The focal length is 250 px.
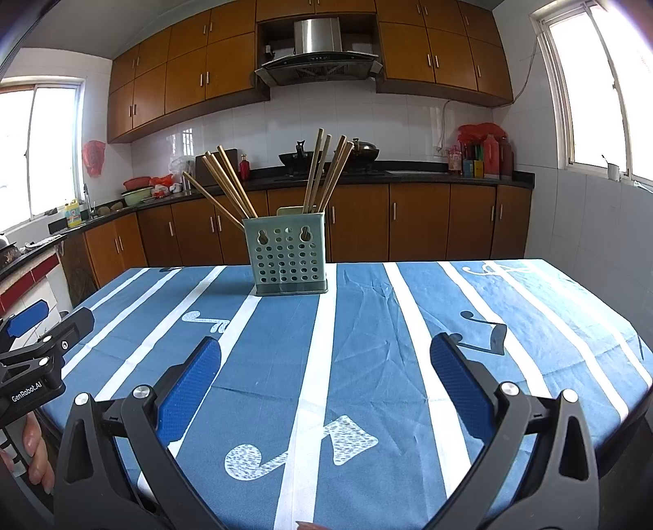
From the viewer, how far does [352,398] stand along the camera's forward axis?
22.7 centimetres

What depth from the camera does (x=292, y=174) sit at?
1.715m

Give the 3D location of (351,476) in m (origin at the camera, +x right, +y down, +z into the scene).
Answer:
(0.020, 0.169, 0.147)

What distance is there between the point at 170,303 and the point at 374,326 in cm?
37.2

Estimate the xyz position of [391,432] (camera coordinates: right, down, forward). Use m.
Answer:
(0.059, 0.150, 0.184)

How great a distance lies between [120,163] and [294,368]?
2.787 meters

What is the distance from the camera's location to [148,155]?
1918 mm

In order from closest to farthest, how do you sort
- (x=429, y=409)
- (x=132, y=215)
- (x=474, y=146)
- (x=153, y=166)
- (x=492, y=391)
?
1. (x=492, y=391)
2. (x=429, y=409)
3. (x=132, y=215)
4. (x=474, y=146)
5. (x=153, y=166)

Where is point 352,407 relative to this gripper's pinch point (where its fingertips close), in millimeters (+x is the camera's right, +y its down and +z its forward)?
(24, 102, 87)

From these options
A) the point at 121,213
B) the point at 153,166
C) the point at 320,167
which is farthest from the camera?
the point at 153,166

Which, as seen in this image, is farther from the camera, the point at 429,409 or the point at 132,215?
the point at 132,215

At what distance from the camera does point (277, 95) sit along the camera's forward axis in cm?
172.3

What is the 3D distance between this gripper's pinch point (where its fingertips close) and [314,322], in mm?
233

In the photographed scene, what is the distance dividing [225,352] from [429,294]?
336 mm

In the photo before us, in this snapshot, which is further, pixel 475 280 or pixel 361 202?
pixel 361 202

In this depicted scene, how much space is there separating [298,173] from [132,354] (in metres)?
1.621

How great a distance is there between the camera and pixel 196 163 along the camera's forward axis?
188.9cm

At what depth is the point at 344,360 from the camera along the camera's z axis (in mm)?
281

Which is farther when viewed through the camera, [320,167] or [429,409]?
[320,167]

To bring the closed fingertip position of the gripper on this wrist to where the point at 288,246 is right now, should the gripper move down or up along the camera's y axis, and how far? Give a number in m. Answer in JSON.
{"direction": "up", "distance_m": 0.066}

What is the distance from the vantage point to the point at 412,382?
23.6 centimetres

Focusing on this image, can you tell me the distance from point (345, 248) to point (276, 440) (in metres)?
1.455

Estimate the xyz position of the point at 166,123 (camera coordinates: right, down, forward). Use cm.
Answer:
(-143.7, -127.2, 166.9)

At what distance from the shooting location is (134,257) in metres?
1.552

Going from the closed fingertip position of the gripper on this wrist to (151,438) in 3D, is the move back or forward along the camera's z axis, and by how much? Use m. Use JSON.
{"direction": "back", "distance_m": 0.085}

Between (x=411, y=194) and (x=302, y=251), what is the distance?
4.111ft

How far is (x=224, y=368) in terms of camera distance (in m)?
0.268
